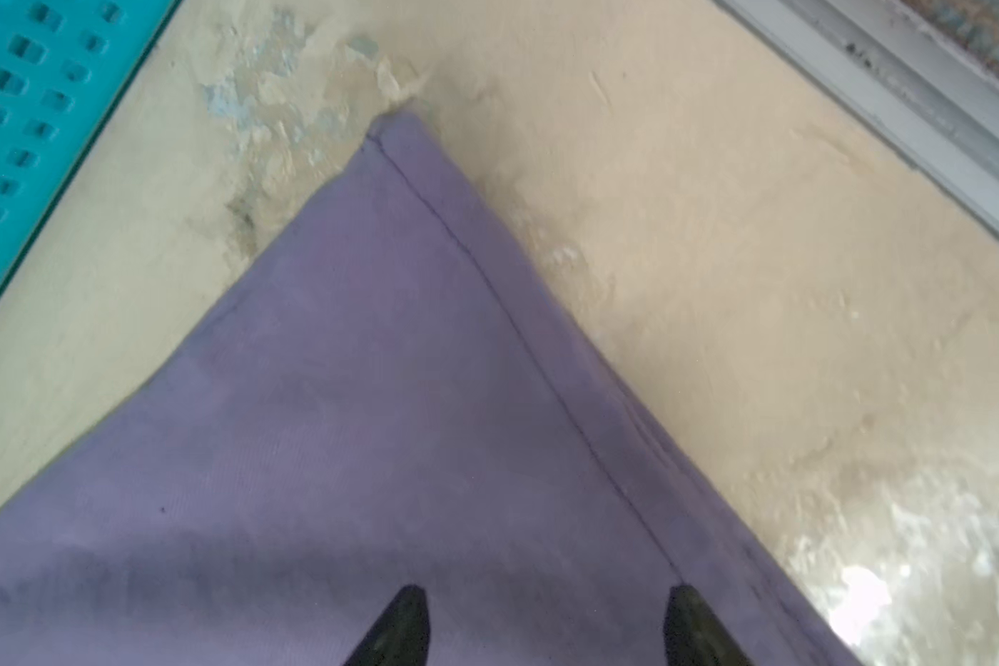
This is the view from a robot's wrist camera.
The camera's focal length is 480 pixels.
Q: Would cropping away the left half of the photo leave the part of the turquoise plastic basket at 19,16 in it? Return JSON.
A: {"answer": "no"}
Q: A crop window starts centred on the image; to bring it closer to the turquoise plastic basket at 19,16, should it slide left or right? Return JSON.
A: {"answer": "left"}
